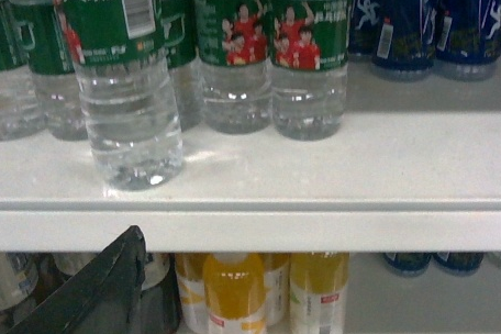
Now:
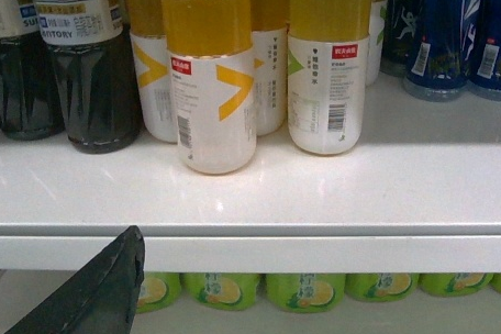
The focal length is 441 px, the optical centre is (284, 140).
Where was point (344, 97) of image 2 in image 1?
[332, 322]
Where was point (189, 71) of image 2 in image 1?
[223, 327]
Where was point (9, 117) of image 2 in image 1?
hidden
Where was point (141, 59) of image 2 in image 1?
[185, 292]
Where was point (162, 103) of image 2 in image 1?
[199, 318]
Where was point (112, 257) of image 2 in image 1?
on the gripper
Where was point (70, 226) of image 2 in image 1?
out of view
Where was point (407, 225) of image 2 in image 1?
out of view
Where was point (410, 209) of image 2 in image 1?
out of view
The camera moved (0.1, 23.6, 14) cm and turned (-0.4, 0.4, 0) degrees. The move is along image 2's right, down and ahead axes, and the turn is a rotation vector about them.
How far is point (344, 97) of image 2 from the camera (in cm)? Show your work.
In image 1: (332, 322)
Lens distortion: small
Without the rotation = (332, 322) rotated by (0.4, -0.4, 0) degrees = (329, 318)
Disparity in y = 318 − 97 = 221 px
Pixels from centre = 318 − 140 = 178 px
Depth = (focal length × move down − pixels from centre × move ahead) ÷ disparity = (441 × 23.6 − 178 × 14) ÷ 221 = (10407.6 − 2492) ÷ 221 = 7915.6 ÷ 221 = 35.8 cm
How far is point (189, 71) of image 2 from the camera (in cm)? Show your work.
In image 1: (223, 327)
Lens distortion: small
Without the rotation = (223, 327) rotated by (0.4, -0.4, 0) degrees = (220, 324)
Disparity in y = 324 − 71 = 253 px
Pixels from centre = 324 − 140 = 184 px
Depth = (focal length × move down − pixels from centre × move ahead) ÷ disparity = (441 × 23.6 − 184 × 14) ÷ 253 = (10407.6 − 2576) ÷ 253 = 7831.6 ÷ 253 = 31.0 cm
